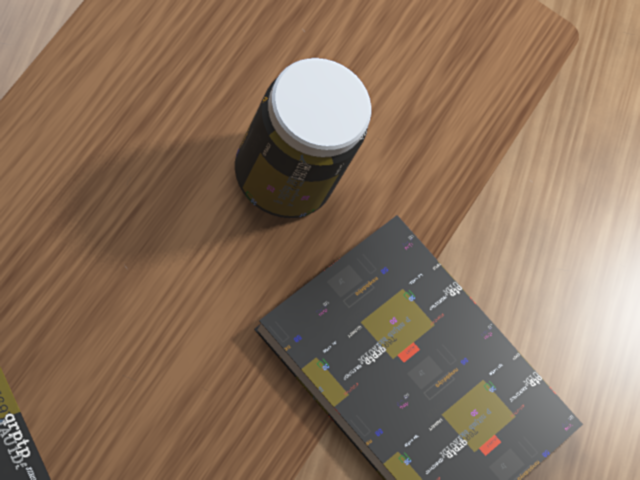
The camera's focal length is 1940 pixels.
How much distance separates the camera from the jar near (302, 138) in meters? Return JSON.
Answer:
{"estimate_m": 1.30}
distance from the jar near (302, 138) to the book near (415, 367) in meters? Return JSON.
Answer:
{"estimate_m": 0.19}
Estimate the distance from the camera to the book near (415, 367). Report lengths in meters. Return JSON.
Answer:
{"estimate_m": 1.36}
So how far away from us is the point at (492, 149) in this picture in meters? Return JSON.
Answer:
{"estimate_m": 1.47}
